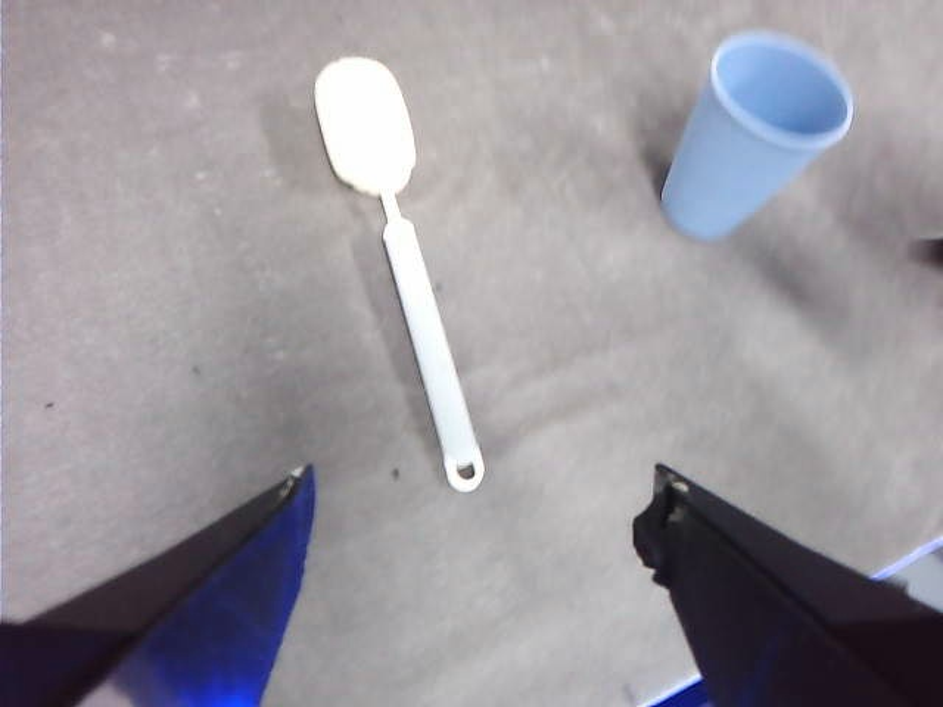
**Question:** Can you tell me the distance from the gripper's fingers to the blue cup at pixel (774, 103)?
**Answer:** 39 cm

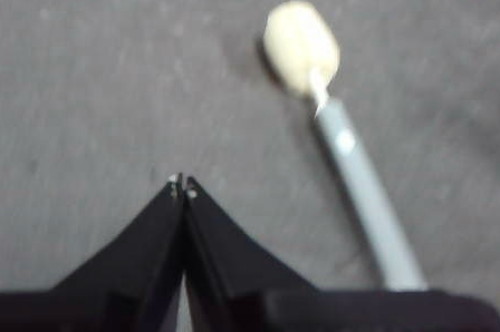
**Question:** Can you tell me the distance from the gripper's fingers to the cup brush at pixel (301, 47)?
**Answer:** 30 cm

